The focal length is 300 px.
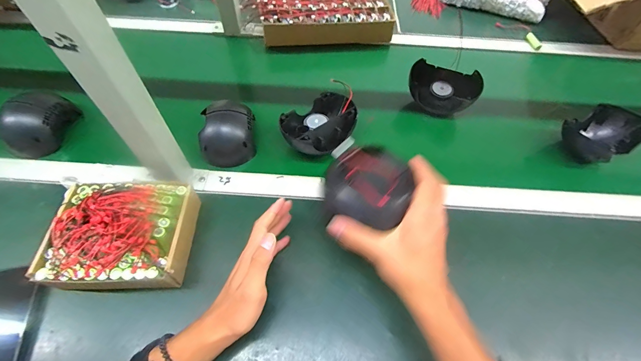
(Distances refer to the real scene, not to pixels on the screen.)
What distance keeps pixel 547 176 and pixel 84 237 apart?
2.591ft

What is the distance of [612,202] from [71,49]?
2.553 feet

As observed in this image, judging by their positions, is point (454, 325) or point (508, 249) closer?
point (454, 325)

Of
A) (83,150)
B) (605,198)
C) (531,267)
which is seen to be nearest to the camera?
(531,267)

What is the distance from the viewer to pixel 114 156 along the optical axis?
68.4cm

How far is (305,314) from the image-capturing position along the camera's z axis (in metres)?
0.390

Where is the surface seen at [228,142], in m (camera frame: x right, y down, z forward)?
(-0.157, -0.065, 0.514)

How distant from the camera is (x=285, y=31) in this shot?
26.68 inches

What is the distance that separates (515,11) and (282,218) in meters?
0.836

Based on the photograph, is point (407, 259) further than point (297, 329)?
No

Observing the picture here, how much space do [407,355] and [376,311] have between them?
0.058m

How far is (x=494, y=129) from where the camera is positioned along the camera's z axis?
637 mm

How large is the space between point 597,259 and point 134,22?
3.358ft

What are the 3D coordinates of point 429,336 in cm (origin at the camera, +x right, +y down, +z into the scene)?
(11.0, 15.7, 30.2)

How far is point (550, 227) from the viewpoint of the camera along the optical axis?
46.2 centimetres

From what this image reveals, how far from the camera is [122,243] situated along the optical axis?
1.161 ft

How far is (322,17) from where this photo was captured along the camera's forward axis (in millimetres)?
686

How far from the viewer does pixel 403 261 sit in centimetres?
32.5

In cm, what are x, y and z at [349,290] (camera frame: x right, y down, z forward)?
(3.9, 14.8, 40.3)

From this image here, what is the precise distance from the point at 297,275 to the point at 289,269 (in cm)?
1.3

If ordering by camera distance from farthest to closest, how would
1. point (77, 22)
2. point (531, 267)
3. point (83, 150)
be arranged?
point (83, 150) → point (531, 267) → point (77, 22)

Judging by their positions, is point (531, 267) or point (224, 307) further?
point (531, 267)

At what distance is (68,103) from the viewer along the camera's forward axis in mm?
553
